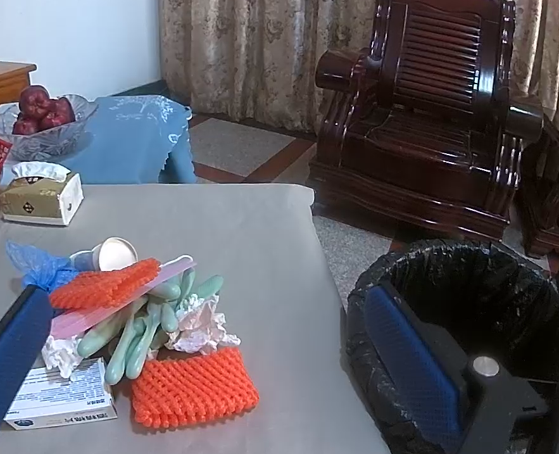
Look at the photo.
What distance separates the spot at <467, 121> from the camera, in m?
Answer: 1.58 m
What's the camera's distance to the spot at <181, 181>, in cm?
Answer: 124 cm
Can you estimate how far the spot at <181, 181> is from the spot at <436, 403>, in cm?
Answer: 123 cm
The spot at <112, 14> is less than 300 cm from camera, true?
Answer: yes
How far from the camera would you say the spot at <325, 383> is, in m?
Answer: 0.37 m
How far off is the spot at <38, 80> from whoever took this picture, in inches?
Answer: 66 in
